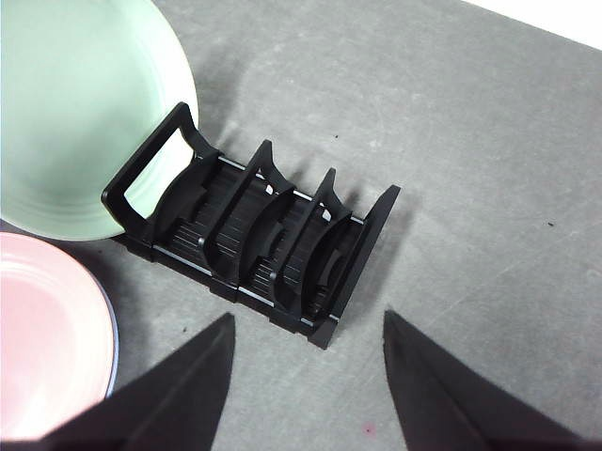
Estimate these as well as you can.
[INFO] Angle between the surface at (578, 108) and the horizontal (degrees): 0
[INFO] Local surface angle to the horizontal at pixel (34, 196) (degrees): 60
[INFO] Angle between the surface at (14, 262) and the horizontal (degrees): 41
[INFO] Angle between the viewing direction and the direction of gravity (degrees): 28
